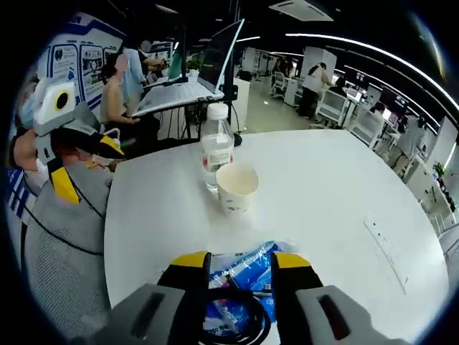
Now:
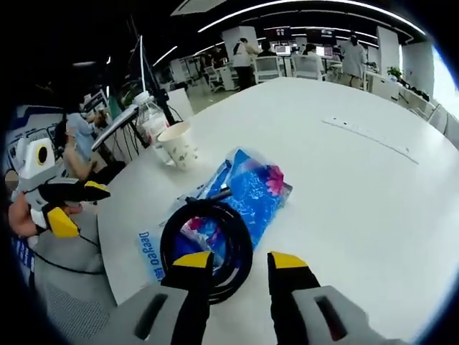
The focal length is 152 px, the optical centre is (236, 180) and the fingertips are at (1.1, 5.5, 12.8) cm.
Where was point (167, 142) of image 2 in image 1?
[226, 193]
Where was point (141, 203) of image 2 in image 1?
[165, 222]
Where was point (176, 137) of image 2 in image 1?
[238, 195]
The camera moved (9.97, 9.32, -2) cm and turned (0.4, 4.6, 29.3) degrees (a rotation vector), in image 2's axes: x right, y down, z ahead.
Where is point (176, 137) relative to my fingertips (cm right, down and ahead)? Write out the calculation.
Same point in image 1: (238, 195)
Lens distortion: too large to triangulate
Estimated depth ≈ 23.5 cm
Right of the camera ≈ -10.2 cm
Down from the camera ≈ -7.3 cm
From the fingertips = (right, down, depth) - fingertips = (-10.2, -7.3, 23.5) - (1.1, 5.5, 12.8) = (-11.3, -12.8, 10.7) cm
Would closing now pinch that exact spot? no
